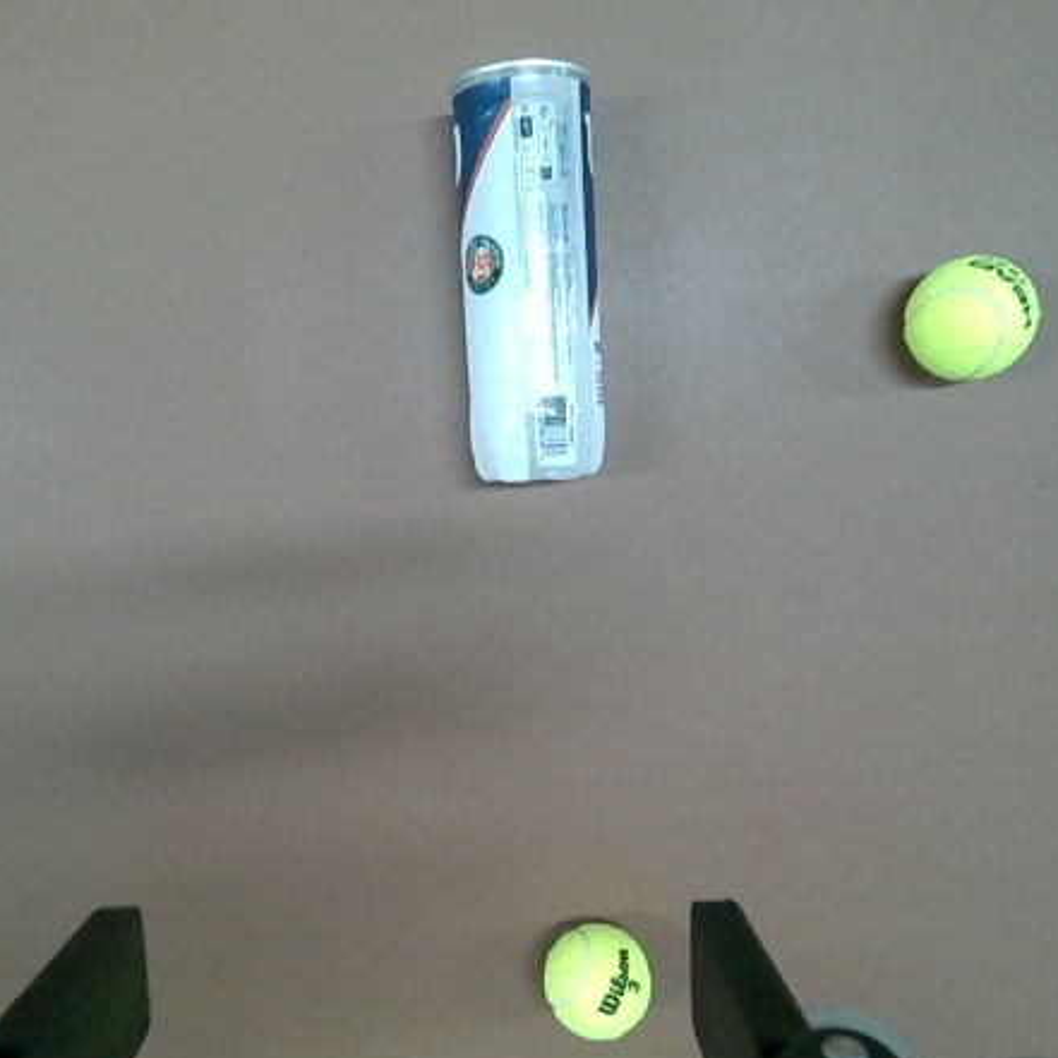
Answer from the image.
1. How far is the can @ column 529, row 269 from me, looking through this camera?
Close to 47.0 centimetres.
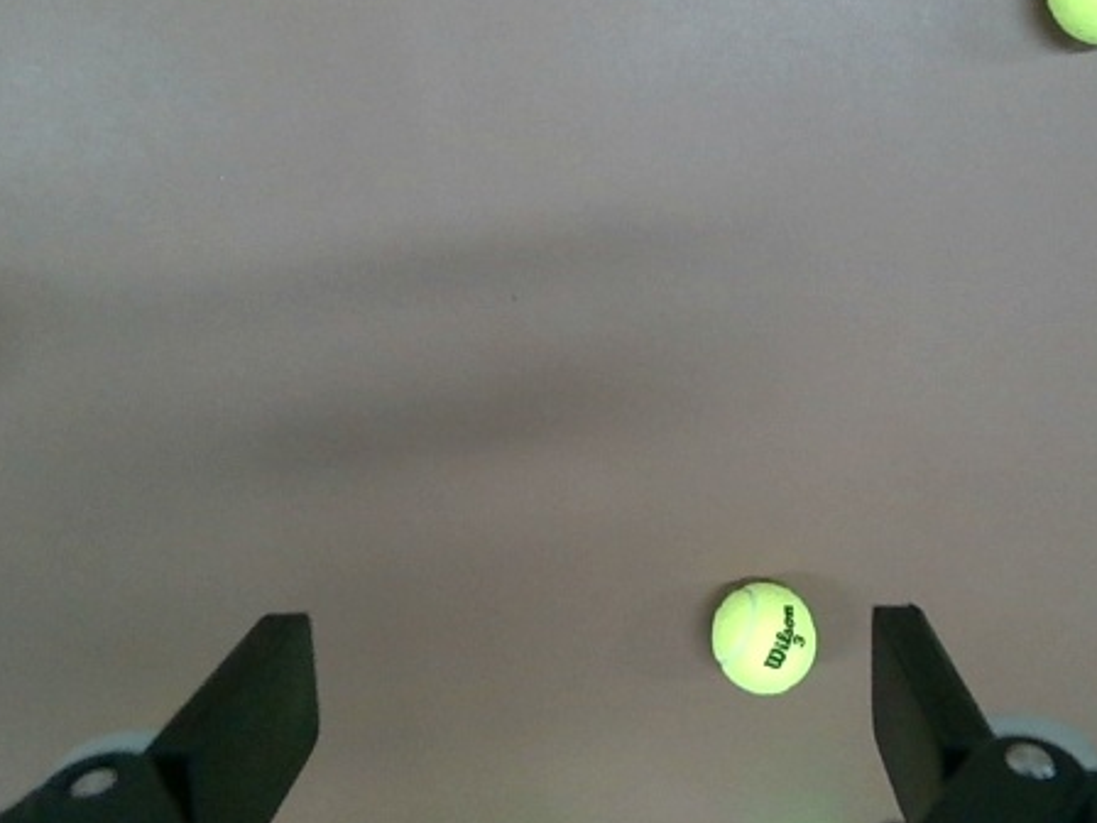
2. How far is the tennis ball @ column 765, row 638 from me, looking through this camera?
Close to 60.0 centimetres.
